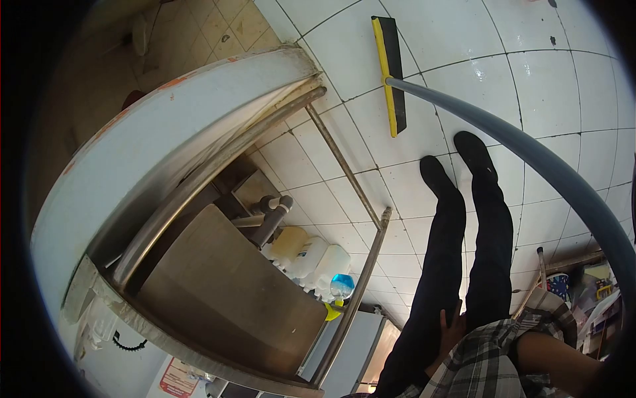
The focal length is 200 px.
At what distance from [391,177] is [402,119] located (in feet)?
0.865

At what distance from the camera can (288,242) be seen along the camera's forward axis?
4.515ft

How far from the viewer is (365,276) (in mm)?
696

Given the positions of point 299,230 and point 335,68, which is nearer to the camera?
point 335,68

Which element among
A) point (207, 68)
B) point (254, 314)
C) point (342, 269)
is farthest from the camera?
point (342, 269)

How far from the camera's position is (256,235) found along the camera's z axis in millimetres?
713

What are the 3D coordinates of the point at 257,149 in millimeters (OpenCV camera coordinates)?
(-449, -264, 1045)

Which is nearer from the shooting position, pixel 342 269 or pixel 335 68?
pixel 335 68

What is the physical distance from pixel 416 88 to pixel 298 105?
0.342m

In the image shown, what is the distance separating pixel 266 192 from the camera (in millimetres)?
1206

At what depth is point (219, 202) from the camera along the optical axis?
1.282m

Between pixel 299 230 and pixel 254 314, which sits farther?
pixel 299 230

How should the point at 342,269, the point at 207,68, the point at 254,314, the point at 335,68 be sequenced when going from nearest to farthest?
1. the point at 207,68
2. the point at 254,314
3. the point at 335,68
4. the point at 342,269

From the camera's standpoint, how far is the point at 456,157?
619mm

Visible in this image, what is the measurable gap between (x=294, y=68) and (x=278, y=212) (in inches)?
20.97

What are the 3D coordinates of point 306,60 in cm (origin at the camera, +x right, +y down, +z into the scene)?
(-10.7, -46.6, 57.5)

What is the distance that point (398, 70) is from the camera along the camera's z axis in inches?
20.37

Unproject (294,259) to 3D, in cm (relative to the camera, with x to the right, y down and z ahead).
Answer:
(-29.1, 41.6, 129.8)

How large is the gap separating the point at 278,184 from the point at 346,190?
16.70 inches

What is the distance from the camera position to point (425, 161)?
69.3cm

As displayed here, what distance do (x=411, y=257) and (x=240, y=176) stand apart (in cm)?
126.0

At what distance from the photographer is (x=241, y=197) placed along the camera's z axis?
1054 millimetres

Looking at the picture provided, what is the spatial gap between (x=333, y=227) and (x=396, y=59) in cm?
99.6
